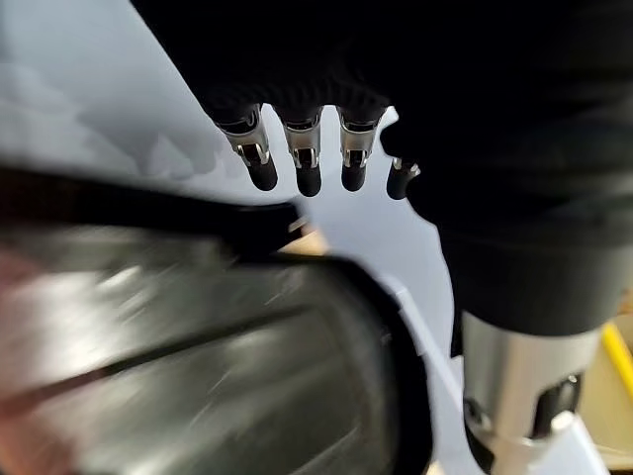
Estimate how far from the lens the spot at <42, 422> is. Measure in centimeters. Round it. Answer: Depth: 13cm.
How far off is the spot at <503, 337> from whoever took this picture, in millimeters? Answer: 64mm or so.
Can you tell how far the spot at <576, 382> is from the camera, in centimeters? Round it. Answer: Estimated at 6cm.
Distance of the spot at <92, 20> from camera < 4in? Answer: No
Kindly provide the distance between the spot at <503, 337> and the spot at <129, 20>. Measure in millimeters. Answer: About 298mm apart.
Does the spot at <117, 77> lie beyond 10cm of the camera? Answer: Yes
